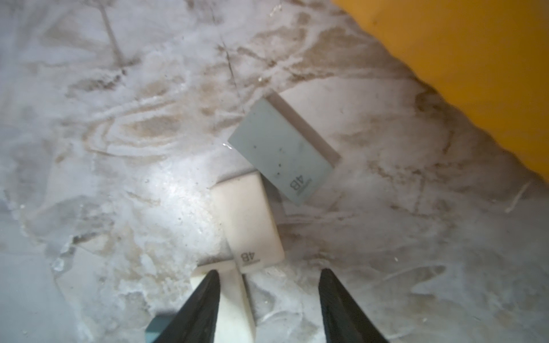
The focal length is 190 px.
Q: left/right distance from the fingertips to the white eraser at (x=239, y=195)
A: 1.5cm left
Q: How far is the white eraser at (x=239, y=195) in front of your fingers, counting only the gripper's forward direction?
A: 1.3cm
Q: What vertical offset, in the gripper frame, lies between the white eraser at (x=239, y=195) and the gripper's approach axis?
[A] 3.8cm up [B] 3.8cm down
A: [A] 3.8cm up
